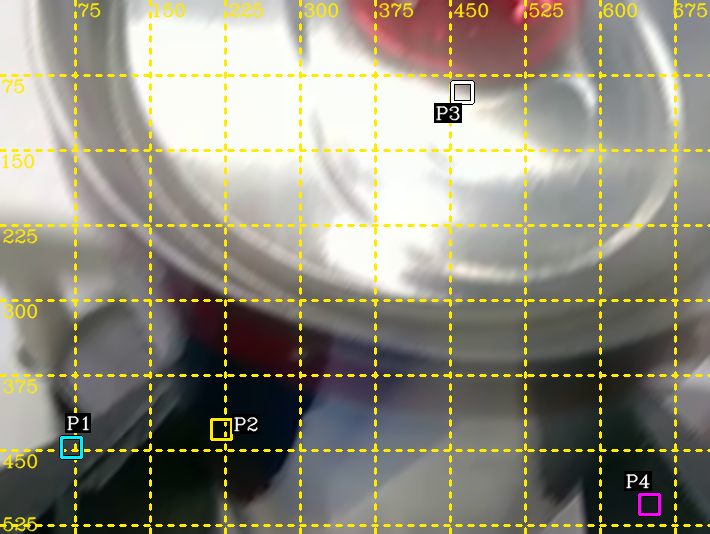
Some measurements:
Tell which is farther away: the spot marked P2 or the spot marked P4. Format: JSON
{"value": "spot marked P2"}
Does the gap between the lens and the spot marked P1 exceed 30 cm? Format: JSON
{"value": false}
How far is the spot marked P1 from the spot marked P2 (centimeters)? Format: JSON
{"value_cm": 2.8}
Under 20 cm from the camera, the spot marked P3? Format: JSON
{"value": true}
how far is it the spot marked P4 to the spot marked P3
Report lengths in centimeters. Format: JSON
{"value_cm": 5.2}
